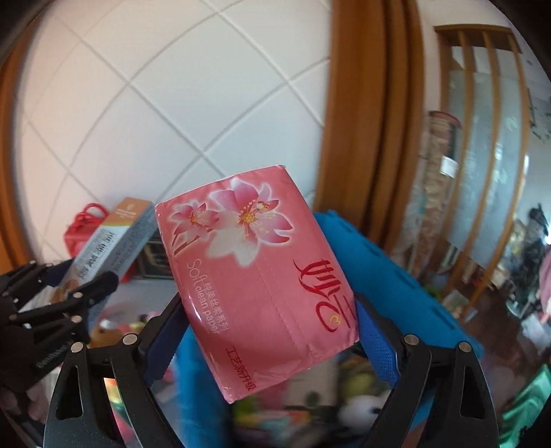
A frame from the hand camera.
Q: Say which is more distant from the camera: the surface at (340,316) or the blue fabric bin near (378,275). Reply in plain English.
A: Looking at the surface at (340,316) and the blue fabric bin near (378,275), the one further back is the blue fabric bin near (378,275).
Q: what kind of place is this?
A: It's a cluttered indoor room with a quilted white panel, wooden trim and lots of items piled around.
Q: From where this photo was taken, how far away is the pink tissue pack near (255,278)? Measure in cm. Reply in plain English.
A: Measured from the camera, the pink tissue pack near (255,278) is 9.9 centimetres away.
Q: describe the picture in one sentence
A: Black gripper fingers hold up a pink flower-printed package over a blue bin of assorted items, with another robotic gripper at the left holding a box-like item.
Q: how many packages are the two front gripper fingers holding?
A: just one
Q: What is the Euclidean distance between the blue fabric bin near (378,275) and the surface at (136,137)? Measure in cm. Reply in plain English.
A: The estimated distance from the surface at (136,137) to the blue fabric bin near (378,275) is 84.9 centimetres.
Q: Find the real distance, not the image one, between the point near (113,241) and the pink tissue pack near (255,278). Measure in cm. Reply in plain English.
A: As the crow flies, the point near (113,241) to the pink tissue pack near (255,278) is 13.3 centimetres.
